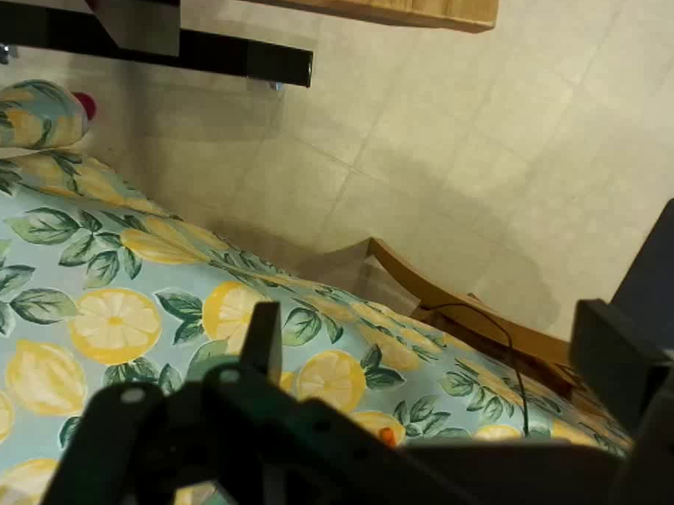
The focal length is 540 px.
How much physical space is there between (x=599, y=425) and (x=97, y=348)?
641mm

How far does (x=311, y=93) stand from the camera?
3.997ft

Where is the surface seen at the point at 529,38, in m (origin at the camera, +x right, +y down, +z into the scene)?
(0.460, -0.513, 1.312)

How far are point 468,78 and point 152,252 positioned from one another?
3.362 ft

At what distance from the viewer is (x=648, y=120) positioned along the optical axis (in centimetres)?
143.8

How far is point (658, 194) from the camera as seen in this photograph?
149.8 cm

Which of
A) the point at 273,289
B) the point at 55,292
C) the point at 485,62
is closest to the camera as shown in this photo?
the point at 55,292

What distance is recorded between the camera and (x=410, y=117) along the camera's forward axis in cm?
128.4

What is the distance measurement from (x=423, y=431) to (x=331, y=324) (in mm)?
171

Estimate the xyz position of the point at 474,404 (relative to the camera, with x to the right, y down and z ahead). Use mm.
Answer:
(156, 173, 620)

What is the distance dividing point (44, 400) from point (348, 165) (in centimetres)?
90.3

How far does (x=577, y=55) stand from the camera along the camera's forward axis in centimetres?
135.0

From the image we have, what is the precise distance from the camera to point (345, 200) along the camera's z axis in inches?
50.80

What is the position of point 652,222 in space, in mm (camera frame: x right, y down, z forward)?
(872, -82, 1516)

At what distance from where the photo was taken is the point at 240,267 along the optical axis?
58.9 cm

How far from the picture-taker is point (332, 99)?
48.50 inches

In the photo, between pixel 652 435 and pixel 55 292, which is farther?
pixel 55 292

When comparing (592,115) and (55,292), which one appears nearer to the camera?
(55,292)

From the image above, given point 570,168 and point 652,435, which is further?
point 570,168

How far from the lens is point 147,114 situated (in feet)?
3.754

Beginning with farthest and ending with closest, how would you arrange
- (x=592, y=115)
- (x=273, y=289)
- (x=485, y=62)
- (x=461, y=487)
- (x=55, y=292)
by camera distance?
1. (x=592, y=115)
2. (x=485, y=62)
3. (x=273, y=289)
4. (x=55, y=292)
5. (x=461, y=487)

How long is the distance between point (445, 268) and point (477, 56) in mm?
517

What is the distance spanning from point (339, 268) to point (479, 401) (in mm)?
731
